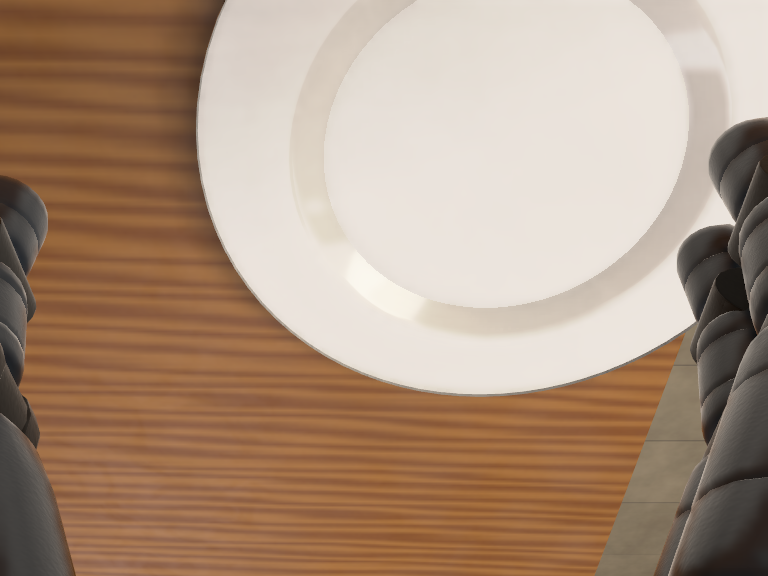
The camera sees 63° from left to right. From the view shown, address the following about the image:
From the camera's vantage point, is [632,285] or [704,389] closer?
[704,389]

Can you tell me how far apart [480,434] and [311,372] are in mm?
115

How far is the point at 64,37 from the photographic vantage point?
0.808 ft

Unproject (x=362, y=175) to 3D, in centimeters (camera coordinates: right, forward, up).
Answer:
(-1.0, 27.6, 5.0)

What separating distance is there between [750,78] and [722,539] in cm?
24.6

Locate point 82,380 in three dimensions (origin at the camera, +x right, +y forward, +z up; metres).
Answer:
(-0.174, 0.359, -0.053)

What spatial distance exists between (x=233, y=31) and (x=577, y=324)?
0.21 meters

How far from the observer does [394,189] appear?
0.28m

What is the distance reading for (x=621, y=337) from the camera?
31.7cm

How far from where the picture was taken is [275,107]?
0.25 metres

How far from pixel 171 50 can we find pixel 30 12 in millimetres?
54

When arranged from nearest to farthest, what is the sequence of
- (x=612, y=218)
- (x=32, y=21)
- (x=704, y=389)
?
(x=704, y=389), (x=32, y=21), (x=612, y=218)

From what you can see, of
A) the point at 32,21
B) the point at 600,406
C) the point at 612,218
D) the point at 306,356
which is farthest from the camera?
the point at 600,406

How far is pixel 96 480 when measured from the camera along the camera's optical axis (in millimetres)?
413

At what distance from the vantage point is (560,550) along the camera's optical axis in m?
0.46

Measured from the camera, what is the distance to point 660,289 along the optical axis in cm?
30.0

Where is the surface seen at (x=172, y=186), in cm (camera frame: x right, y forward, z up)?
(-9.7, 28.5, 4.7)

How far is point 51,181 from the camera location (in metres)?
0.28

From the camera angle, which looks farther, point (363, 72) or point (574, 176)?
point (574, 176)

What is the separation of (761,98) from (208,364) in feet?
0.97

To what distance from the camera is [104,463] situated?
403mm

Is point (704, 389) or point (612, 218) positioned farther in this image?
point (612, 218)

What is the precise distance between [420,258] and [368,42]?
0.342 ft
